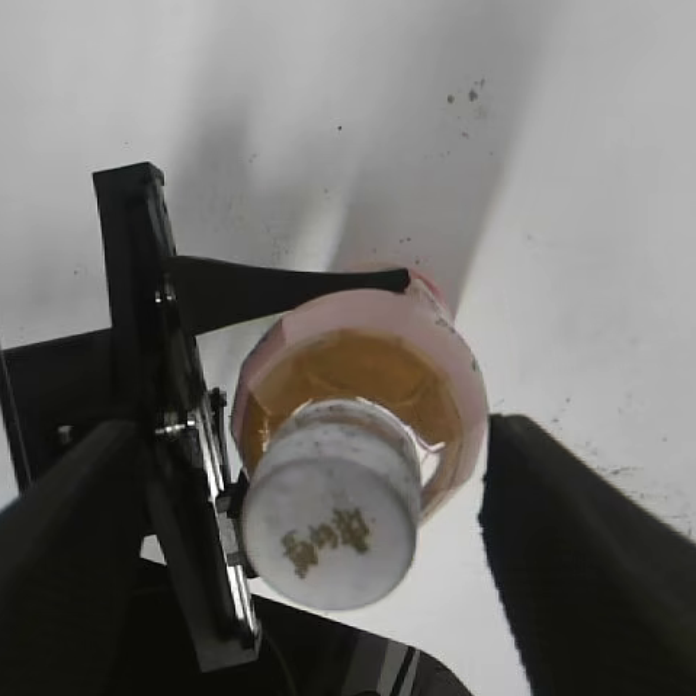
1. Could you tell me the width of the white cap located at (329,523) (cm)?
That'd be about 2.9 centimeters.
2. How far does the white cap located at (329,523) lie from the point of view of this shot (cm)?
It's roughly 11.7 centimeters from the lens.
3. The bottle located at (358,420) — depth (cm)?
That's 12.5 centimeters.
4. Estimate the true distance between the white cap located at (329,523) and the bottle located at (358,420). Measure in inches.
Straight line: 0.7 inches.
